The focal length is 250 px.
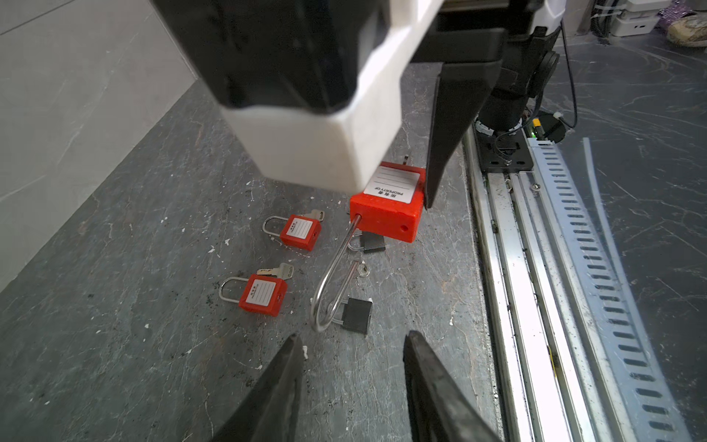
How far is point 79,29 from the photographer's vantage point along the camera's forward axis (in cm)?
49.1

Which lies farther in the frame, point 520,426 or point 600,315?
point 600,315

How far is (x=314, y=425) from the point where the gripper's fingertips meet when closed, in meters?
0.20

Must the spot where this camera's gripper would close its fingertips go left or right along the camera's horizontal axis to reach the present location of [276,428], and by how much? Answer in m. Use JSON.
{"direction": "left", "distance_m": 0.019}

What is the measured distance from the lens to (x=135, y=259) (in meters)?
0.38

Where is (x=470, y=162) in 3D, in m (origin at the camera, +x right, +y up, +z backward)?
(0.187, 0.070, -0.397)

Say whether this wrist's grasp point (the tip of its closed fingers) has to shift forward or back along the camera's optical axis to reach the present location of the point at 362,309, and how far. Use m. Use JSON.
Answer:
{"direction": "forward", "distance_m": 0.186}

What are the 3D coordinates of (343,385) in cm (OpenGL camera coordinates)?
(-0.9, -16.7, -25.1)

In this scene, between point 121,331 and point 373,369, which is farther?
point 121,331

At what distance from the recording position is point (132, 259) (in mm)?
386

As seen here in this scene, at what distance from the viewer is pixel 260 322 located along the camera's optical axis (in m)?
0.30

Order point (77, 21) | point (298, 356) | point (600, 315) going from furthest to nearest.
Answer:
point (77, 21)
point (600, 315)
point (298, 356)

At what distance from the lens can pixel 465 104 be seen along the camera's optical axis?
0.332 feet

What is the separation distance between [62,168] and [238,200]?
35.8 centimetres

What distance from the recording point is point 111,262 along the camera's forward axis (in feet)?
1.27

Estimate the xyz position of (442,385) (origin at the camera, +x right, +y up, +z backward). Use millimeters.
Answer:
(24, -44, -67)

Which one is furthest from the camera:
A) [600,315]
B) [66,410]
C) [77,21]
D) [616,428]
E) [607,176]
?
[77,21]

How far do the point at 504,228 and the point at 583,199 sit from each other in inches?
4.41

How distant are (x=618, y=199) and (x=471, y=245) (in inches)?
7.76

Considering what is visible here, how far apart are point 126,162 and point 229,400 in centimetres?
54.1

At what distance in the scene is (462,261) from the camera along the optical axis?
0.31 meters

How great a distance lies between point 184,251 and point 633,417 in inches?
20.89

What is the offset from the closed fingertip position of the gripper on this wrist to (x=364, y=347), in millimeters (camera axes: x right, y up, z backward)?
(14, -89, -174)

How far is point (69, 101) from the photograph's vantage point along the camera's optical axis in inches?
18.75

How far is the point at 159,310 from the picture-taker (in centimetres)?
33.0

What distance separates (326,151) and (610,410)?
32.8 cm

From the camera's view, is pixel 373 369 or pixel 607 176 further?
pixel 607 176
